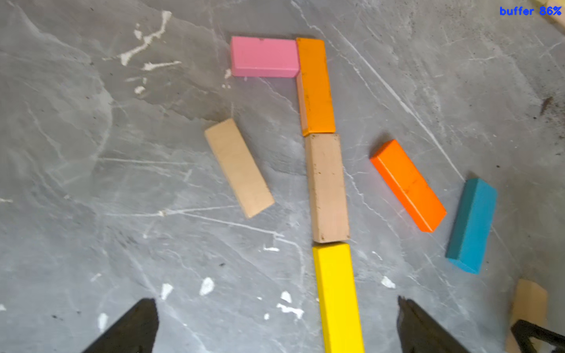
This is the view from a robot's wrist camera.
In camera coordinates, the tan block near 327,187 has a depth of 0.233 m.
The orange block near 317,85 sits 0.242 m from the camera.
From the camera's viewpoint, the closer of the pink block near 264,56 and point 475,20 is the pink block near 264,56.
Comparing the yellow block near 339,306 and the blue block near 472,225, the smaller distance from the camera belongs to the yellow block.
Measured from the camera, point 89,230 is 0.184 m away.
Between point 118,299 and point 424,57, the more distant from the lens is point 424,57.
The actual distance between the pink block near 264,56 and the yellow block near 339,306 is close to 0.209 m.
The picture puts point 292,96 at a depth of 0.249 m.
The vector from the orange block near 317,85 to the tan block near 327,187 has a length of 0.089 m.
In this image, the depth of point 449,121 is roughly 0.309 m.
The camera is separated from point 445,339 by 0.076 m.
